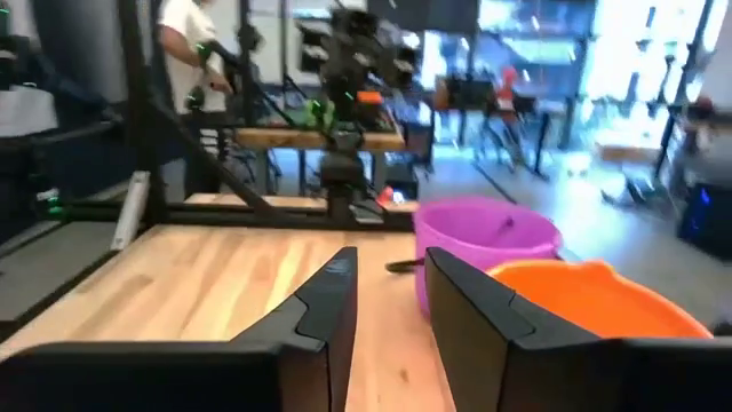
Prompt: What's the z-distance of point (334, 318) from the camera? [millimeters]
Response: It's about 65 millimeters away.

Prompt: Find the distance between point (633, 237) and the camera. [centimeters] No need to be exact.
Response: The depth is 284 centimeters.

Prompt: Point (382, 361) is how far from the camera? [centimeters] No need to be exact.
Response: Around 41 centimeters.

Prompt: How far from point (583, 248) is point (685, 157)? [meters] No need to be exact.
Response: Roughly 1.64 meters in a straight line.

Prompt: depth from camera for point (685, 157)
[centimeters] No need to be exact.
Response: Maybe 328 centimeters.

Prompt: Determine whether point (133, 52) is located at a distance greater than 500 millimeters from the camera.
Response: yes

